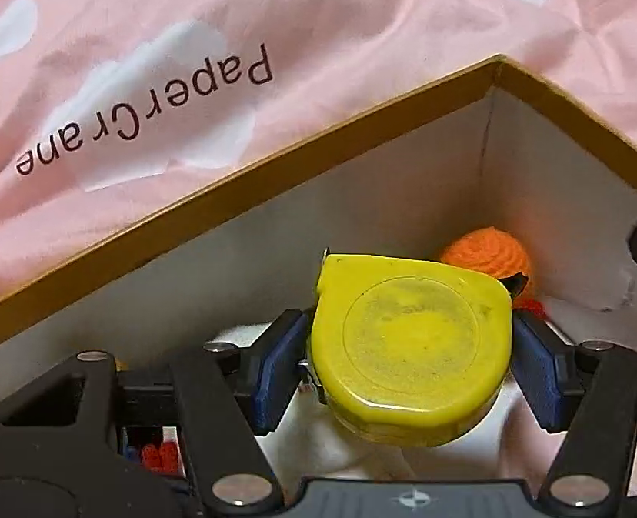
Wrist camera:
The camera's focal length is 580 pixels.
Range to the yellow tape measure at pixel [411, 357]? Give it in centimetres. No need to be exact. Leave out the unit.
13
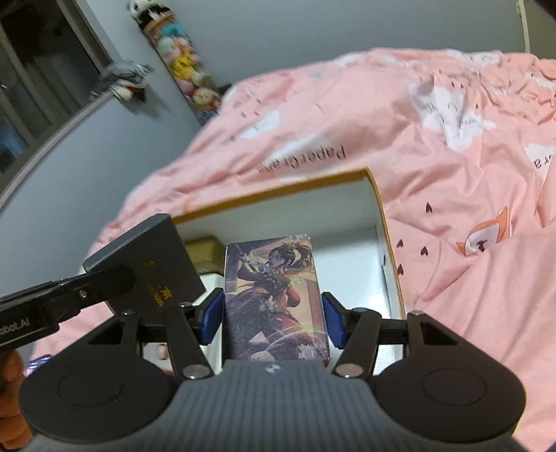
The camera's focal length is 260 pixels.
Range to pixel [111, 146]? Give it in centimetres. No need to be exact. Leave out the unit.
129
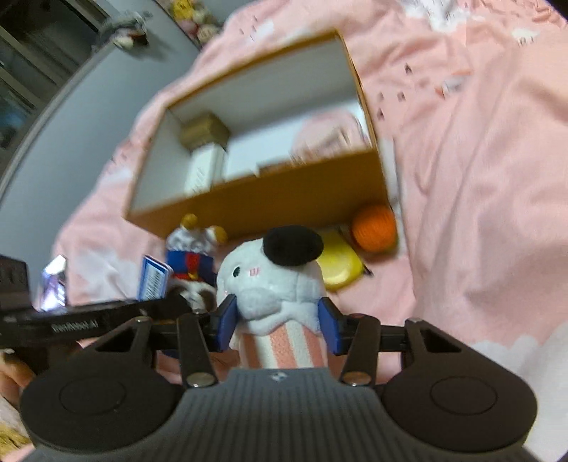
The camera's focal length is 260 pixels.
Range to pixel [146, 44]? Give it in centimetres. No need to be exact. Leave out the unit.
127
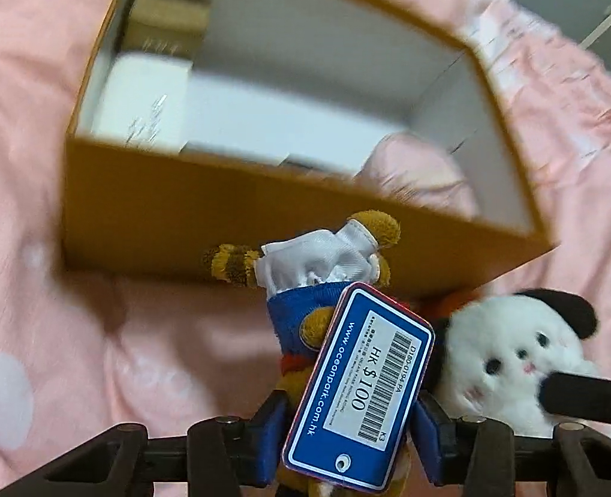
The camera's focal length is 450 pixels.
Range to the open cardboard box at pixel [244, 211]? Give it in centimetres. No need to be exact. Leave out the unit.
21
